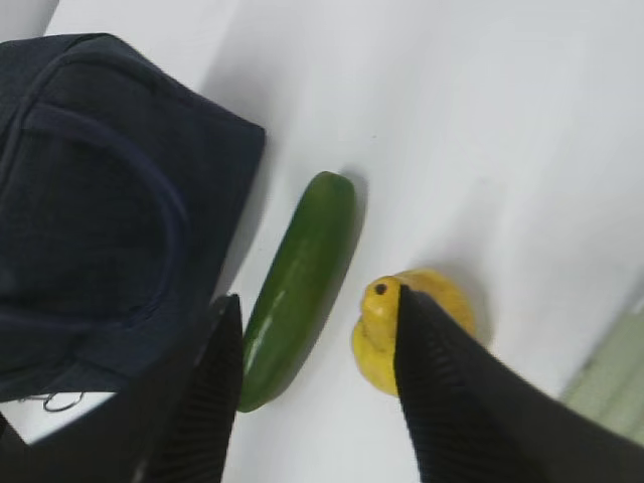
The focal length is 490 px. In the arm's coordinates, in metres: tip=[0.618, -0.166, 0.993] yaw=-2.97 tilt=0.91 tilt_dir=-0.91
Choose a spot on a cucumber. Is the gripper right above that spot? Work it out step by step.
Cucumber: pixel (303, 287)
Going straight down, the gripper lands at: (494, 367)
Gap right in the image ≈ -0.111 m
Gap up in the image ≈ 0.054 m
Image right, in the arm's axes = (cos(yaw), sin(yaw)) = (cos(-2.97), sin(-2.97)) = (-0.985, -0.171)
Image up, in the arm's axes = (-sin(yaw), cos(yaw)) = (0.171, -0.985)
Move = gap right × image right + gap up × image up = -0.111 × (-0.985, -0.171) + 0.054 × (0.171, -0.985) = (0.119, -0.034) m
Target = tip + move = (0.618, -0.166) + (0.119, -0.034) = (0.737, -0.200) m
Distance to move = √(0.119² + (-0.034)²) = 0.124 m
Lined up (within 0.02 m)? 0.124 ≥ 0.02, so no
